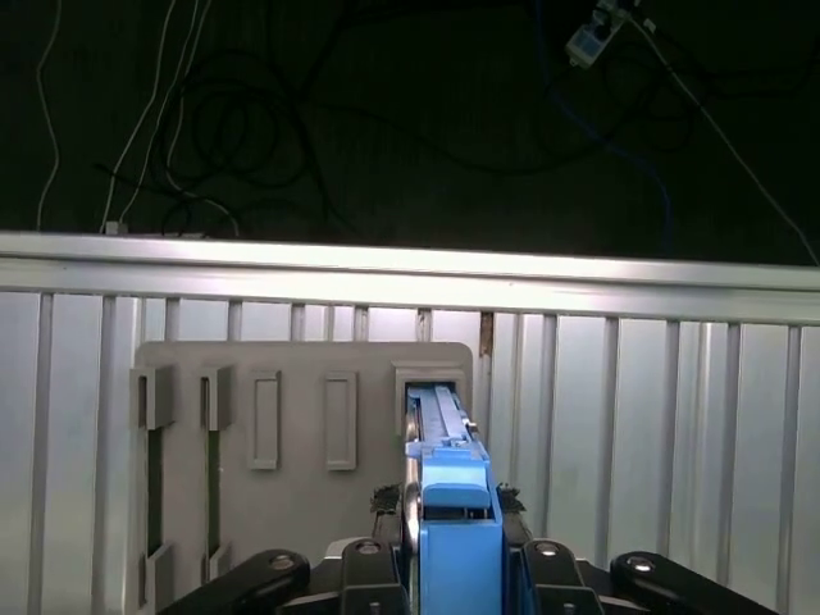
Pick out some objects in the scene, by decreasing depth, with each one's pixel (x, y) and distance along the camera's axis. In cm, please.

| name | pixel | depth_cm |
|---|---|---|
| blue cable | [645, 167] | 117.2 |
| black cable | [660, 99] | 116.8 |
| black cable | [537, 168] | 116.8 |
| white cable | [196, 24] | 115.9 |
| black cable | [241, 108] | 115.8 |
| white power strip | [590, 40] | 114.2 |
| gray plastic panel | [260, 446] | 30.3 |

